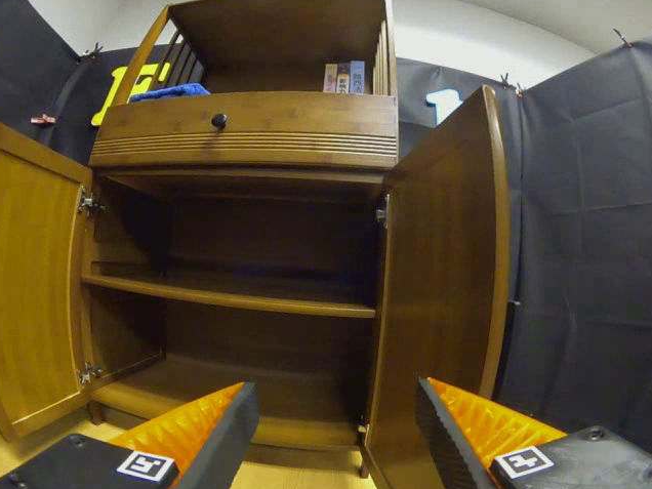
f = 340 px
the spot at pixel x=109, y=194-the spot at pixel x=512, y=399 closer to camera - The spot at pixel x=109, y=194
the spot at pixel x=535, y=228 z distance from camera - 40.4in
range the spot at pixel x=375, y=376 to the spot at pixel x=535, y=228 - 37.1in
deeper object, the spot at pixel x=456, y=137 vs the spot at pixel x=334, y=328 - The spot at pixel x=334, y=328
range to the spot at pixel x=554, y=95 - 36.8in
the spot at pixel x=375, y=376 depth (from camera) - 17.9in
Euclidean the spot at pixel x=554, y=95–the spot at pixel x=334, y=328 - 49.7in
